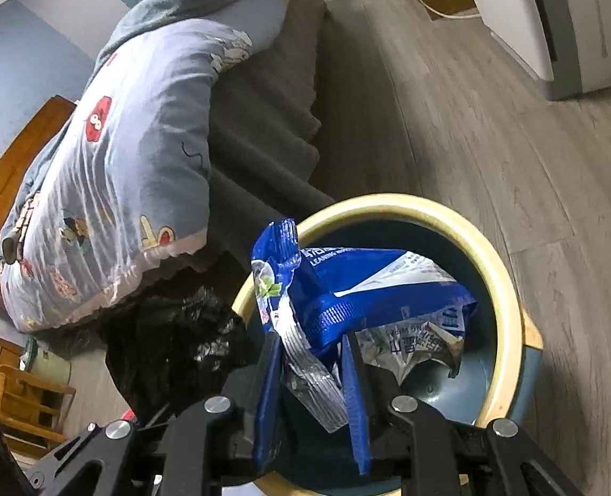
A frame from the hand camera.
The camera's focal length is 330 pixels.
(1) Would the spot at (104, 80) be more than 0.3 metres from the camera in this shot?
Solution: yes
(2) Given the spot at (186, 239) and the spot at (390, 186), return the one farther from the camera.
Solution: the spot at (390, 186)
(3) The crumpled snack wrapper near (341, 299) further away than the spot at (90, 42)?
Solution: no
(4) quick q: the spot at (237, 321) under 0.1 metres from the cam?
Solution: no
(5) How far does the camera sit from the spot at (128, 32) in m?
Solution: 0.450 metres
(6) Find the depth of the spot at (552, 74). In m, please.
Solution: 0.435 metres
